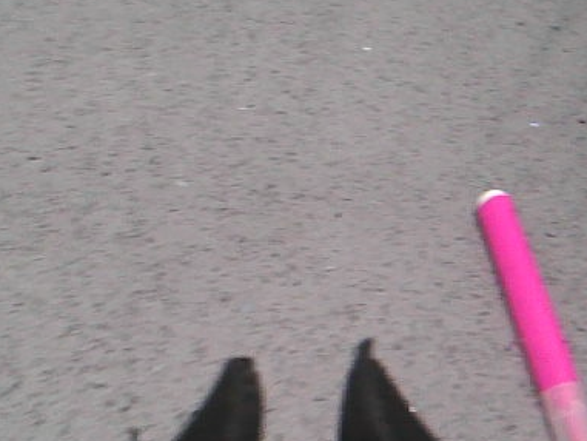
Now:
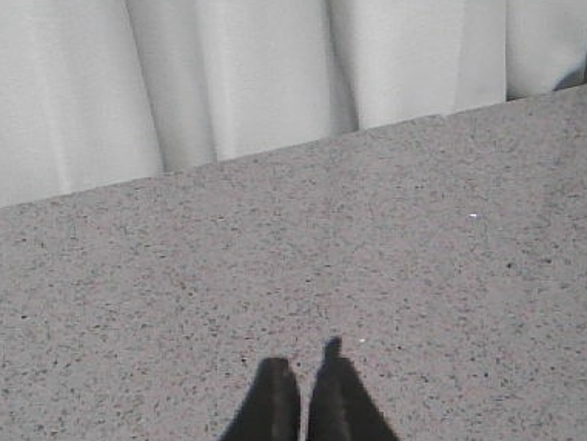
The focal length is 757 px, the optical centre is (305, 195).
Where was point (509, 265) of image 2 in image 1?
[519, 24]
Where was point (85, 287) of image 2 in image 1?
out of view
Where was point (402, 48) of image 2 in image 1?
out of view
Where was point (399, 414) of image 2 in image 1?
[390, 108]
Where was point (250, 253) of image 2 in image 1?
out of view
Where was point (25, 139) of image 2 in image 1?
out of view
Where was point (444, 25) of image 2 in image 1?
out of view
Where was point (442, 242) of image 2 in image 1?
out of view
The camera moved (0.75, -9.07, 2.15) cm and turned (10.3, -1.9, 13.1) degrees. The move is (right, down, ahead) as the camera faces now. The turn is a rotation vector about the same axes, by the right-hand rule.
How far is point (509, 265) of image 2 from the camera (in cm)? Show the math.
Match in image 1: (519, 24)
Lens distortion: small
Without the rotation = (519, 24) rotated by (-10.3, 1.9, -13.1) degrees = (511, 115)
Shift in y = 115 − 265 = -150 px
Pixels from centre = 115 − 195 = -80 px
Depth = (focal length × move down − pixels from centre × move ahead) / shift = (757 × (-9.07) − (-80) × 2.15) / (-150) = (-6865.99 − (-172)) / (-150) = -6693.99 / (-150) = 44.6 cm
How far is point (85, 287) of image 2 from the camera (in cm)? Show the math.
Match in image 1: out of view, so can't triangulate
Estimated depth ≈ 44.2 cm
